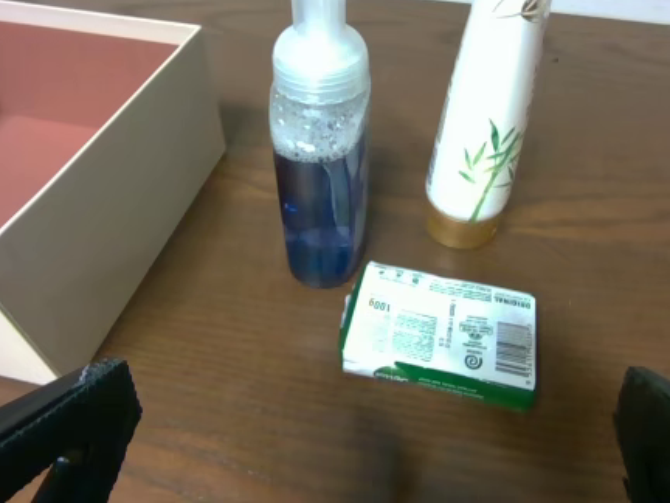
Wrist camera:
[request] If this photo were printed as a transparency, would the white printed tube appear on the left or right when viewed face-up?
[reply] right
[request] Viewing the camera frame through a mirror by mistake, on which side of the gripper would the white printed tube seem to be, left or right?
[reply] left
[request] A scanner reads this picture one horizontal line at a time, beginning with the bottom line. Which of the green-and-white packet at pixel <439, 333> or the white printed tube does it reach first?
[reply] the green-and-white packet
